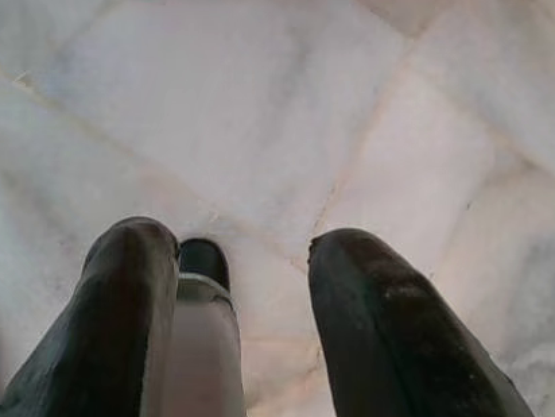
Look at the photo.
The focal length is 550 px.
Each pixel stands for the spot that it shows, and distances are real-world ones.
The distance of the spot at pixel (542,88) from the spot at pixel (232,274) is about 17 inches.
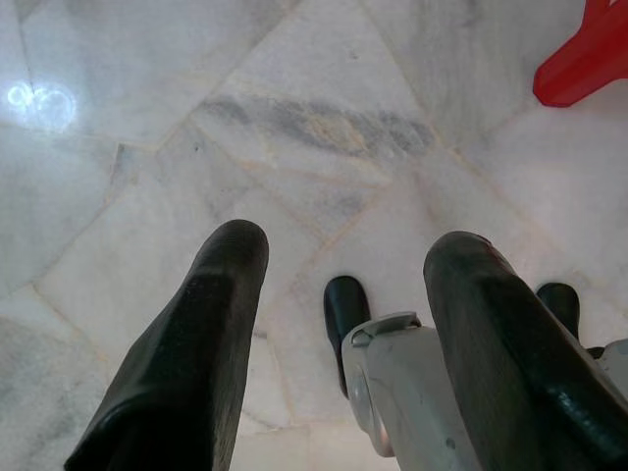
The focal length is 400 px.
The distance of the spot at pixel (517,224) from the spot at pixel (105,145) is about 27 inches.
